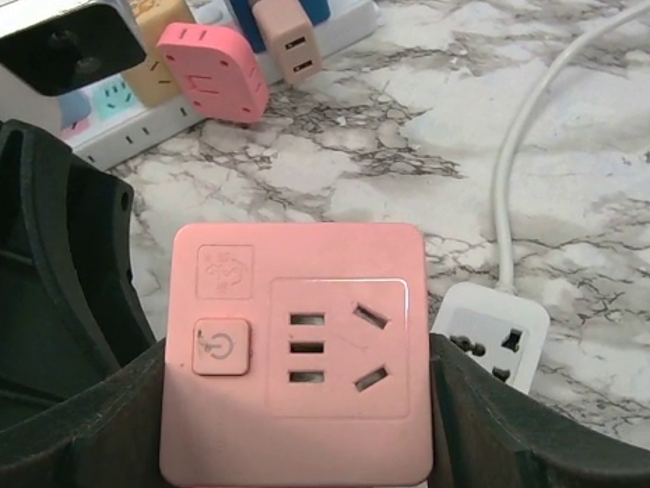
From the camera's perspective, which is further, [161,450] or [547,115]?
[547,115]

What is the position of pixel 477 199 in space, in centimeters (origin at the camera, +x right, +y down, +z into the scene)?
(8.8, -2.5, 31.6)

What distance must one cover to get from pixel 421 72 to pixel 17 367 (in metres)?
0.305

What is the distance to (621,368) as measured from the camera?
252mm

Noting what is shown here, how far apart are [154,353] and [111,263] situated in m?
0.094

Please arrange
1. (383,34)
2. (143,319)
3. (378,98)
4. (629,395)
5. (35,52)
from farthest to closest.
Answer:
(383,34), (378,98), (629,395), (143,319), (35,52)

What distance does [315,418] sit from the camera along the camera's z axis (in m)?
0.113

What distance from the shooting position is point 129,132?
1.242 ft

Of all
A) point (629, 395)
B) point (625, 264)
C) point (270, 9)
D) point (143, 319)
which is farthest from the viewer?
point (270, 9)

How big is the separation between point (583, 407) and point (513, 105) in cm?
18.9

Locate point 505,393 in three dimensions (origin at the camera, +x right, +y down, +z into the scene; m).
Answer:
(0.033, 0.028, 0.099)

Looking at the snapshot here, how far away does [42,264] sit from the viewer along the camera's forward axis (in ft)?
0.514

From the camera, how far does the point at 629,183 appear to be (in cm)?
29.9

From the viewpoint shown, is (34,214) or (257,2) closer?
(34,214)

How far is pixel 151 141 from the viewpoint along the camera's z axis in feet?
1.286

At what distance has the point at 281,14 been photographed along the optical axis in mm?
322

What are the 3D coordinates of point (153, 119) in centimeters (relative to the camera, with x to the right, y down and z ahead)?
(-11.7, -8.4, 37.8)

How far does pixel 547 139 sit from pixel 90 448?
310 mm

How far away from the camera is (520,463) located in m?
0.073

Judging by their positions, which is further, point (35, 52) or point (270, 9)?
point (270, 9)

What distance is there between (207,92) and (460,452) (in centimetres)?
29.6

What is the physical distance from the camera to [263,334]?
4.62 inches

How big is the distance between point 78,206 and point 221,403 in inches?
5.22
